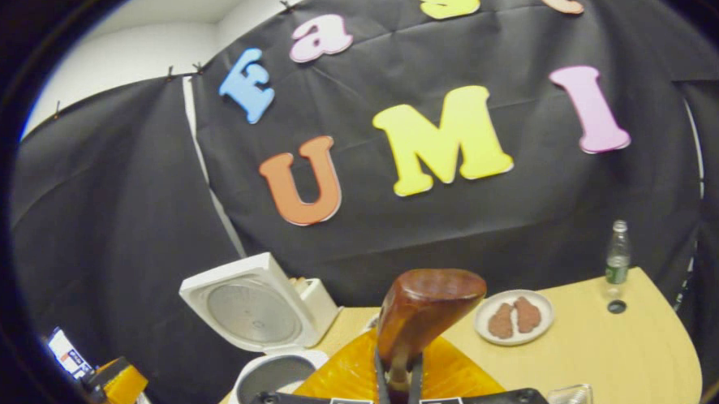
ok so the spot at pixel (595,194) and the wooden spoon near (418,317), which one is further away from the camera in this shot The spot at pixel (595,194)
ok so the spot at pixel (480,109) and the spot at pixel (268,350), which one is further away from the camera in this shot The spot at pixel (480,109)
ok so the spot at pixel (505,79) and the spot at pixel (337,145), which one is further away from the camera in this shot The spot at pixel (337,145)
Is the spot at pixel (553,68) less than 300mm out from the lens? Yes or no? No
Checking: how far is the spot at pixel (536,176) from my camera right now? 585mm
